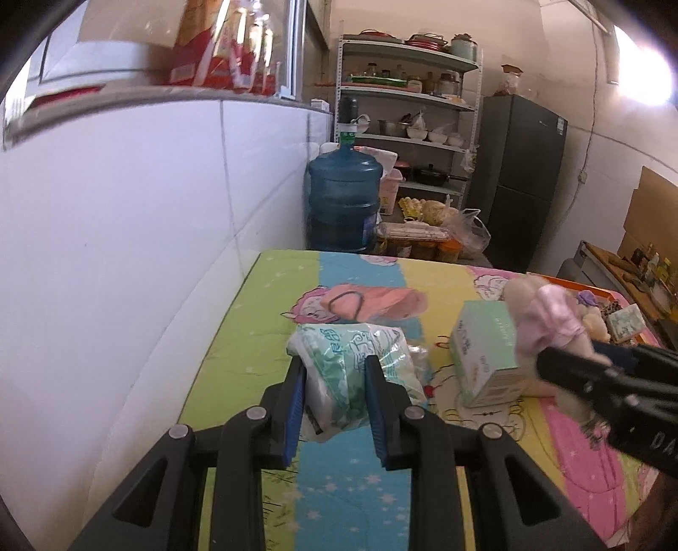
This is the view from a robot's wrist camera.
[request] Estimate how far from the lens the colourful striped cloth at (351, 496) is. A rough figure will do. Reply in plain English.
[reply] Looks like 6 in.
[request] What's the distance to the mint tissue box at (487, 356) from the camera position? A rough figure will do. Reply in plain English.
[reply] The camera is 8 in from the mint tissue box at (487, 356).
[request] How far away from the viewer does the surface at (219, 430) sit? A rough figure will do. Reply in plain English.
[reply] Approximately 3 in.
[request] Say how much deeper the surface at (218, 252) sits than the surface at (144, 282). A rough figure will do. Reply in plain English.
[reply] I'd say 5 in.
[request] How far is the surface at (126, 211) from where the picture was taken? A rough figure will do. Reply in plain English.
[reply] Roughly 5 in from the viewpoint.
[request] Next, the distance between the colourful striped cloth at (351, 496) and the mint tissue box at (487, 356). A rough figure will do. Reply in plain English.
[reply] Approximately 6 in.
